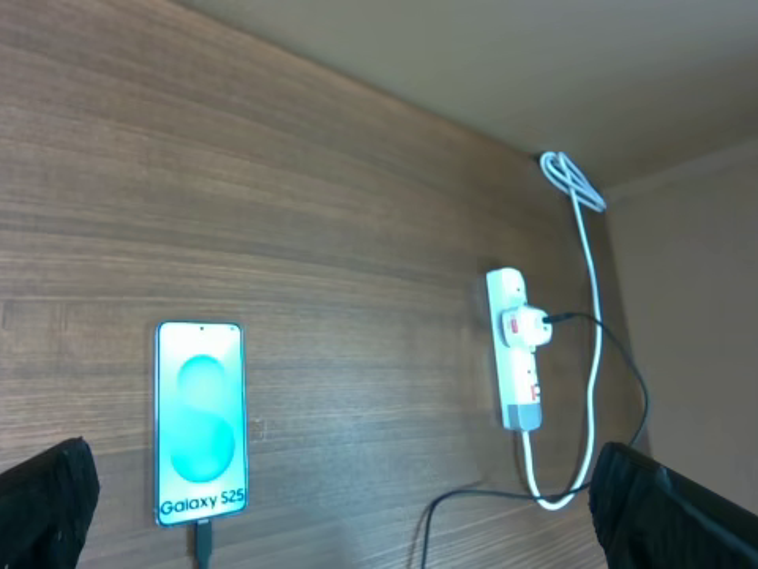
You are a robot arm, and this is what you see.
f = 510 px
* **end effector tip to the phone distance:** 318 mm
